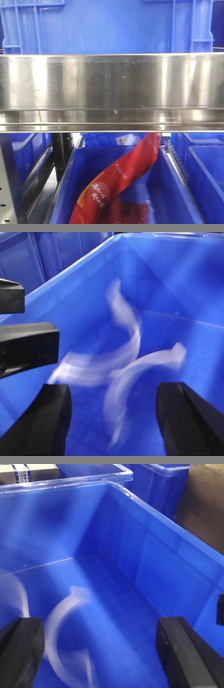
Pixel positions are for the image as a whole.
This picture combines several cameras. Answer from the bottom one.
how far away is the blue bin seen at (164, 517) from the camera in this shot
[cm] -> around 33.7 cm
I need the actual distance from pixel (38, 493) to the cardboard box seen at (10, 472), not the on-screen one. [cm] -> around 19.0 cm
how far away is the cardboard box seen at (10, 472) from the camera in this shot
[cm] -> around 50.1 cm
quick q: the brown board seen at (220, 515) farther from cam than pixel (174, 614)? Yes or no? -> yes
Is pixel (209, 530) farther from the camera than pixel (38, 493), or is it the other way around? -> pixel (209, 530)
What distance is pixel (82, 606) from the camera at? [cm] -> around 41.1 cm
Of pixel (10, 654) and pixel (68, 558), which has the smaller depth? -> pixel (10, 654)
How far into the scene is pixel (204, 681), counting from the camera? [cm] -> around 7.3 cm
